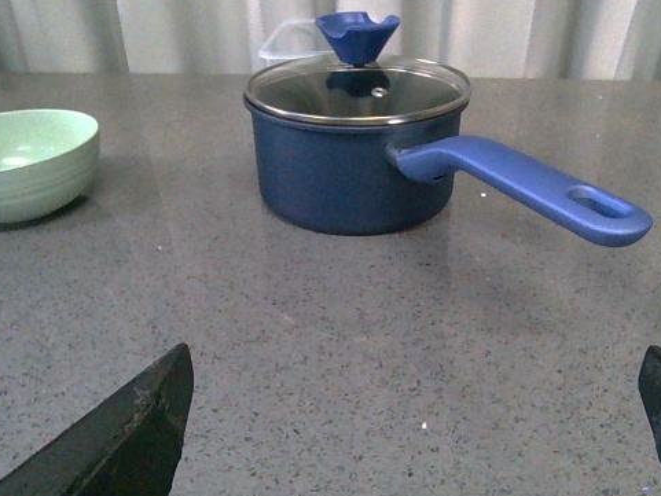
From where this photo was taken, how far away is the pot located at (346, 162) in cm? Tell me briefly. About 36.0 centimeters.
How much more remote from the camera is pixel (76, 313) than pixel (331, 404) in cm? Tell me briefly. Something like 6.8 centimeters.
Work out how far pixel (133, 122) is from the pot located at (346, 162). In cm, please. Answer in a sentence. My estimate is 35.9 centimeters.
Please report the distance between the lens and pixel (551, 7). In cm, please. Tell me briefly. 71.0 centimeters or so.
